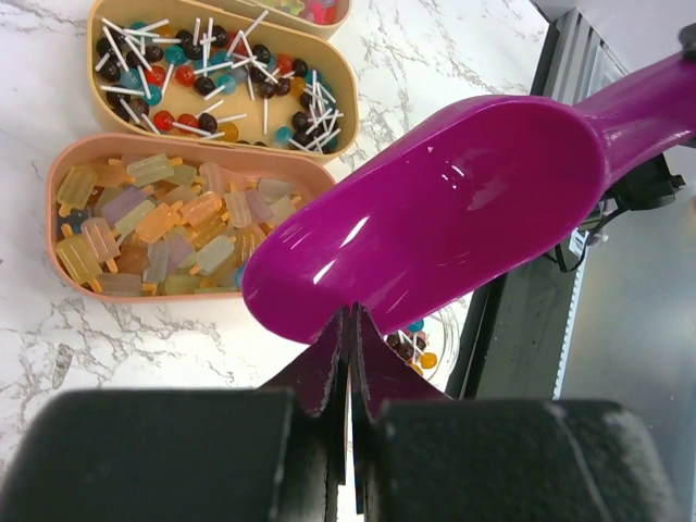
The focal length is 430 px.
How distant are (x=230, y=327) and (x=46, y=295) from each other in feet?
0.382

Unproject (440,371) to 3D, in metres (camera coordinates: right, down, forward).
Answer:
(0.084, 0.105, 0.412)

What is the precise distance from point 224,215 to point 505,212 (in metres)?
0.215

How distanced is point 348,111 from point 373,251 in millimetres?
234

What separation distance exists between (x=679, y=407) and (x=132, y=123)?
0.798 m

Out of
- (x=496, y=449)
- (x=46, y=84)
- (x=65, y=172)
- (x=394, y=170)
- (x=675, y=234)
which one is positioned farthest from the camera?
(x=675, y=234)

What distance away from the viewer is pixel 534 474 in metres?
0.030

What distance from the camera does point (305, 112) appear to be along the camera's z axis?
0.362 metres

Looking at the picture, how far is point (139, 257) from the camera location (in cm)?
26.8

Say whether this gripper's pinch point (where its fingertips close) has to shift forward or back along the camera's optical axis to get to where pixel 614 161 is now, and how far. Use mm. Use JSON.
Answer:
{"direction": "back", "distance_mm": 22}

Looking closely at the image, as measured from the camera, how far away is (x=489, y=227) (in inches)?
5.94

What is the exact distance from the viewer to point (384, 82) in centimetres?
42.6

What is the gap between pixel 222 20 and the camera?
30.5 centimetres

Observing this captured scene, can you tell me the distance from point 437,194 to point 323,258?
4.7cm

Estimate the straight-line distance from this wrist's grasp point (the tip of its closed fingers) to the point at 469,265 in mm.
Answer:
46

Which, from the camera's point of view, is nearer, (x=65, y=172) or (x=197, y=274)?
(x=65, y=172)

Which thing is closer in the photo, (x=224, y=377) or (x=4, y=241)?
(x=4, y=241)

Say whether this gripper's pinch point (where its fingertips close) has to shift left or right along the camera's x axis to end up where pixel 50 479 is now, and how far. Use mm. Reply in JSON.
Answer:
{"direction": "left", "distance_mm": 20}

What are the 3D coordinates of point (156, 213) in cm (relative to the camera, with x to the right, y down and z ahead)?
(-12.9, -3.2, 27.6)

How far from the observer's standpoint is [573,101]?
0.602 metres

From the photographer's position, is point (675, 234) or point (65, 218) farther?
point (675, 234)

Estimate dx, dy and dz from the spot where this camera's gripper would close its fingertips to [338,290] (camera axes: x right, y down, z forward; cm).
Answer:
(-0.4, -0.9, 0.3)

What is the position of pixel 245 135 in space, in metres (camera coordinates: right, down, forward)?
(-0.086, -0.100, 0.335)

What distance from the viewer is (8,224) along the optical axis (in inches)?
10.09

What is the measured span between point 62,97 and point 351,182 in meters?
0.261

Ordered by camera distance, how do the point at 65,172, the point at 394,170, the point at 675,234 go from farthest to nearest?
the point at 675,234, the point at 65,172, the point at 394,170

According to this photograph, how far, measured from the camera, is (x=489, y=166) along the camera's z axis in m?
0.144
